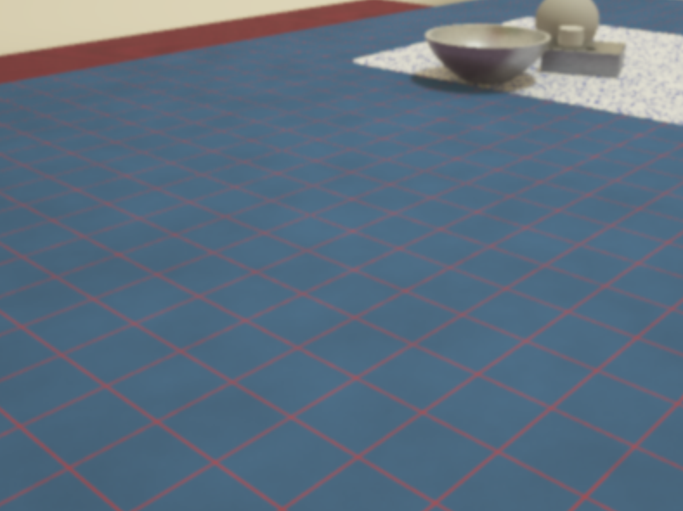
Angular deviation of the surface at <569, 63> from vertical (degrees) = 0
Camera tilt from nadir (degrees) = 65
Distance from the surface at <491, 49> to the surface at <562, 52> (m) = 0.109
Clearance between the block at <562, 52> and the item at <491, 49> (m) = 0.010
